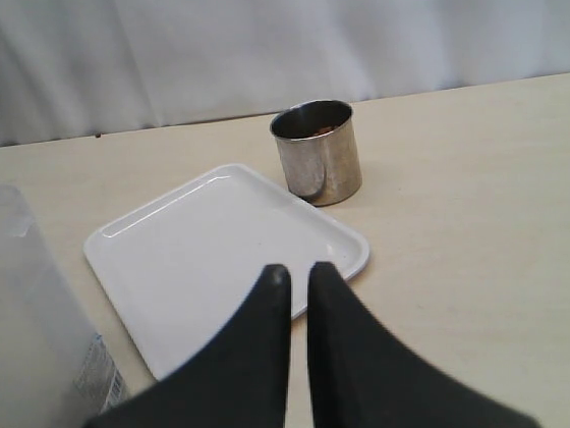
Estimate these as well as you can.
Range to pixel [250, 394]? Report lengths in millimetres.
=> 65 mm
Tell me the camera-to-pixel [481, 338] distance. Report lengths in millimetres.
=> 331 mm
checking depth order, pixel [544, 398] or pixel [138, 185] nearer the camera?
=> pixel [544, 398]
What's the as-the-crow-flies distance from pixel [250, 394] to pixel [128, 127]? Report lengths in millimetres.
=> 785 mm
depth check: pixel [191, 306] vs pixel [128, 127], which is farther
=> pixel [128, 127]
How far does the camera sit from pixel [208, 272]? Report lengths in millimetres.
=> 452 mm
